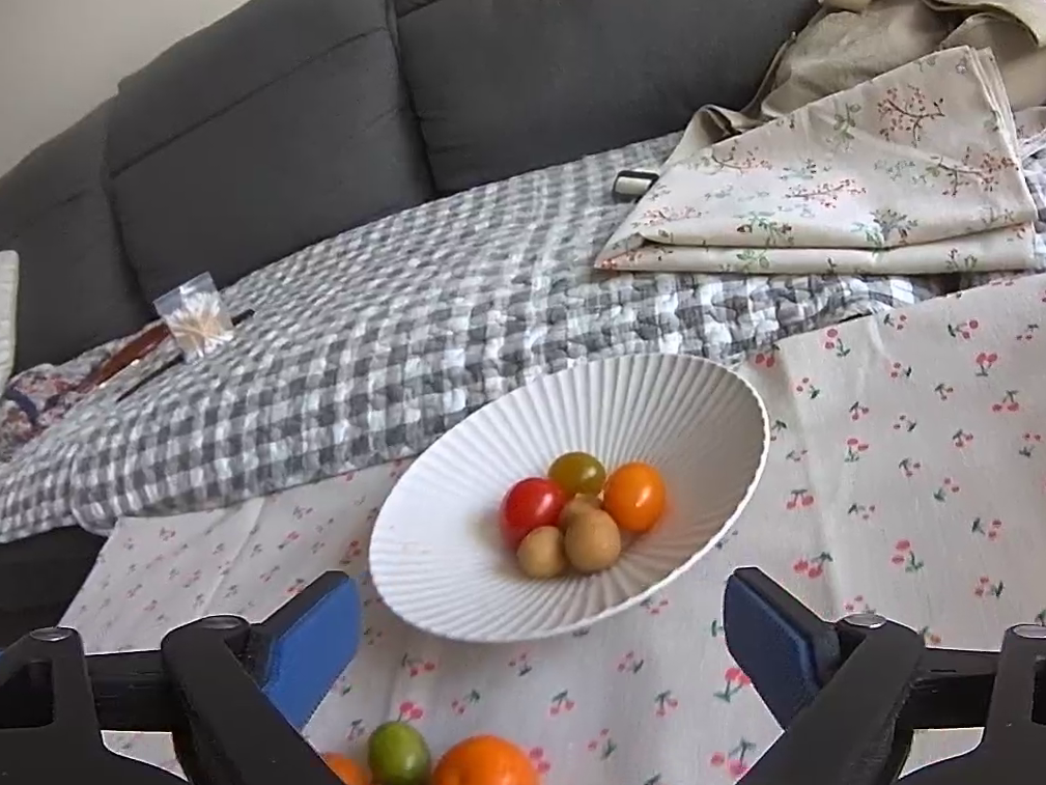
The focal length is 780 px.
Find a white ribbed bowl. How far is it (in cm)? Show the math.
Position in the image: (677, 413)
Edges: (379, 594), (761, 403)
Span in the image = sqrt((761 - 379)**2 + (594 - 403)**2) = 427 px
Real span ~ 21.2 cm
Depth = focal length * real span / span in the image = 780 * 21.2 / 427 = 38.7 cm
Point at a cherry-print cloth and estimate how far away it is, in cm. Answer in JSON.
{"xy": [988, 459], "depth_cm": 31.8}
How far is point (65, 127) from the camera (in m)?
1.329
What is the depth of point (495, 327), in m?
0.560
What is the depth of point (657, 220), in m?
0.557
